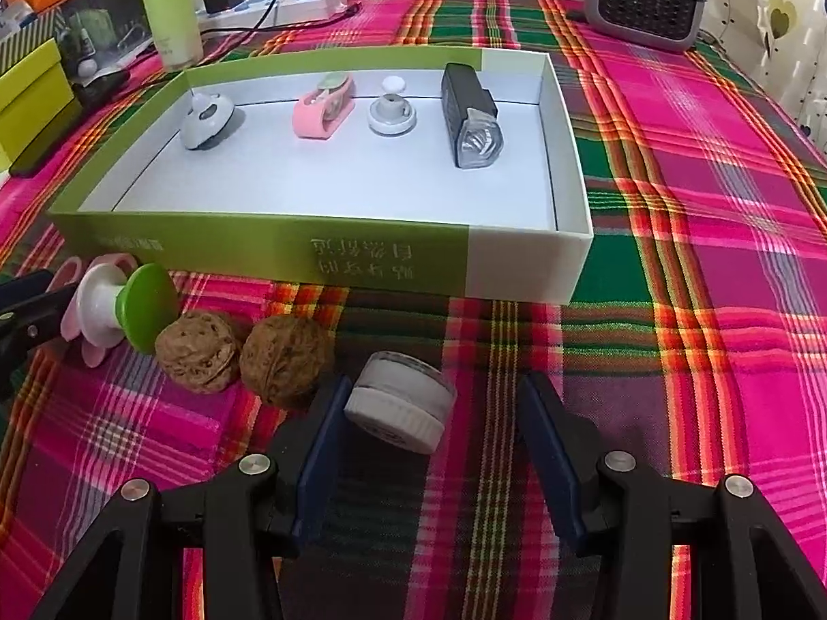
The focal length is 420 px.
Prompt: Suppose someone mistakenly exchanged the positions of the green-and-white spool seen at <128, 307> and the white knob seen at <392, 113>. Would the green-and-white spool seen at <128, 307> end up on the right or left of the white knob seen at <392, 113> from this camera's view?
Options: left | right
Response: right

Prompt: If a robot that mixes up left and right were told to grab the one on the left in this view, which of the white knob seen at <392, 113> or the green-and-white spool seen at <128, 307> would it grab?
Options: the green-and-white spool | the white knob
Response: the white knob

